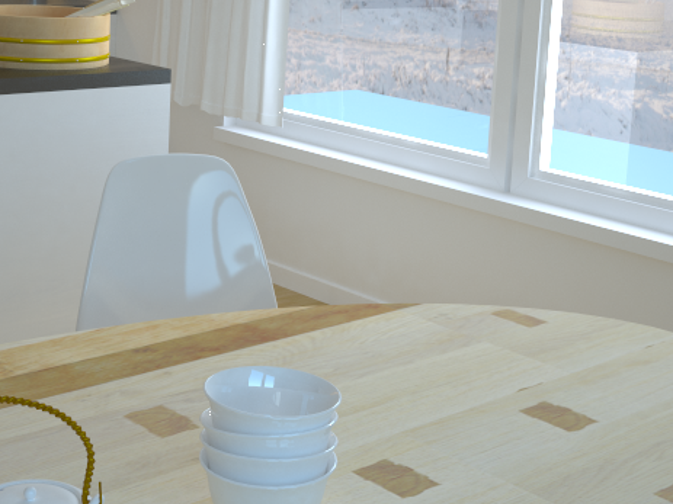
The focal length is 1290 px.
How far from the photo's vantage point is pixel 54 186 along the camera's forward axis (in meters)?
3.30

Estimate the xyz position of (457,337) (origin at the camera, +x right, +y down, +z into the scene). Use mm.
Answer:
(196, 137, 2128)

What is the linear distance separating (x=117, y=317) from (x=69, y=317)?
3.07 feet

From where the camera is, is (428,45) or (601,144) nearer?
(601,144)

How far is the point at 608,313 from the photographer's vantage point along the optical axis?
3796 mm

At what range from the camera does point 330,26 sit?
460 centimetres

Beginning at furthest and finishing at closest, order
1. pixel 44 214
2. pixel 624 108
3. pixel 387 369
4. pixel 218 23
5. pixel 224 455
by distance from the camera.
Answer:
pixel 218 23 > pixel 624 108 > pixel 44 214 > pixel 387 369 > pixel 224 455

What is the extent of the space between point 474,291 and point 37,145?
1565mm

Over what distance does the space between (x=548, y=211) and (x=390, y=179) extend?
0.64m

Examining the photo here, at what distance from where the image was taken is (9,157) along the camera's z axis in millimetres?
3188

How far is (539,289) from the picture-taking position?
3966mm

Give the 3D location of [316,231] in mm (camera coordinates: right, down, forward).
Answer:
(-74, -75, 4675)

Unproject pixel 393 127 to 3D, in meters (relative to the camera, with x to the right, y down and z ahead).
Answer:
(0.20, -0.43, 4.45)

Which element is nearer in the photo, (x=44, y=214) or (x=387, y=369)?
(x=387, y=369)

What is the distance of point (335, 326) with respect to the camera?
2.15 m

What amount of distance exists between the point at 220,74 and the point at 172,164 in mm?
2231

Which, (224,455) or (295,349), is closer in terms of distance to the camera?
(224,455)

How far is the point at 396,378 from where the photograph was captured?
193 cm

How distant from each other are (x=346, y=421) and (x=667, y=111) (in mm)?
2190

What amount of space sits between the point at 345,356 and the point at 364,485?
1.46 ft

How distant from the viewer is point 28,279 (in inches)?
130

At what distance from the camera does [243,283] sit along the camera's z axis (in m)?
2.64

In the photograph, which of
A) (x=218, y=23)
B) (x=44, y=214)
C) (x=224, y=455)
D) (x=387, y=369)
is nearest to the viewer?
(x=224, y=455)
